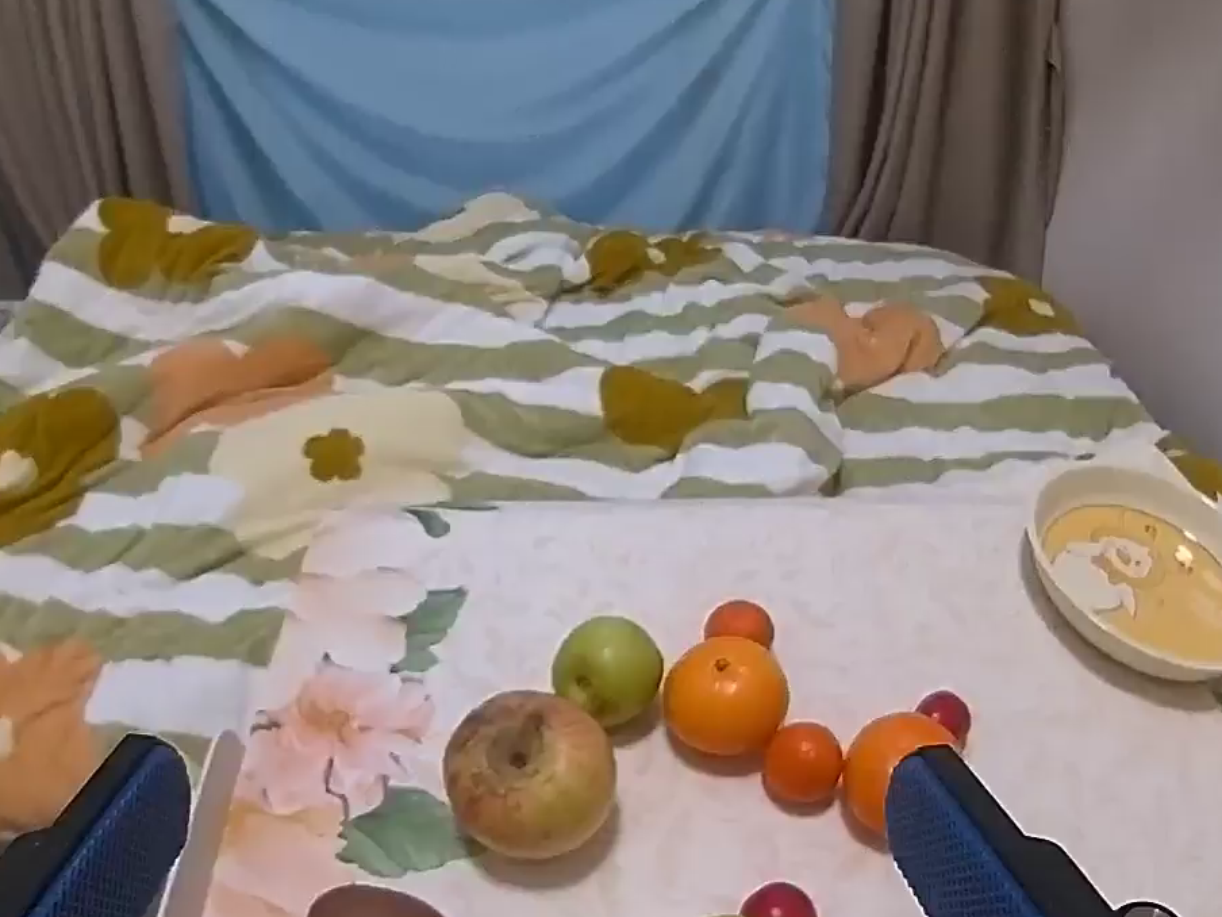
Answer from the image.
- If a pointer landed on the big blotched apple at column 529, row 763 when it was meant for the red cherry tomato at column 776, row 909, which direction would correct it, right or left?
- Right.
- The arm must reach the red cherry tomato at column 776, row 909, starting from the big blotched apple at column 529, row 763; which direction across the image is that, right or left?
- Right.
